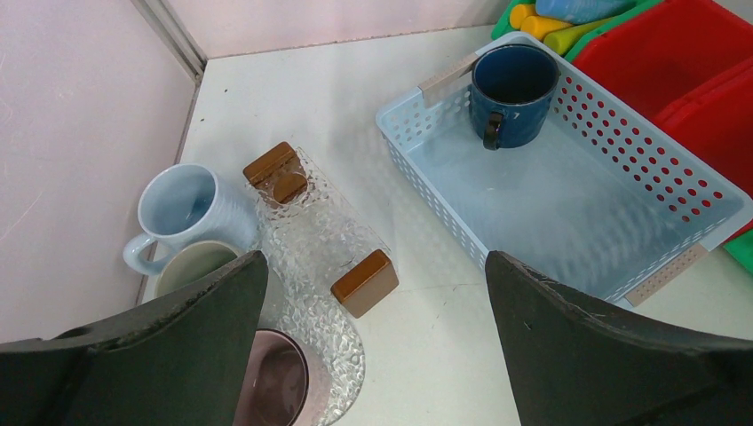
1. How far is the dark blue mug located at (516,71) away from the tray located at (597,201)? (in millimetres) Just the number.
176
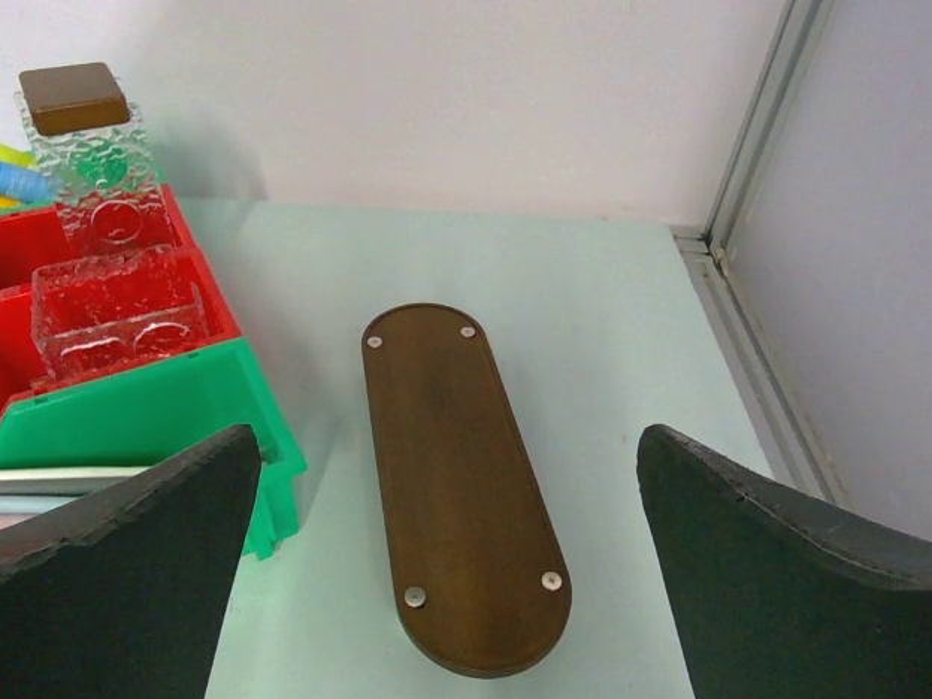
2. How far is the brown block located at (75,97) away from the dark brown board located at (475,551)? (in millimetres) Just the number.
417
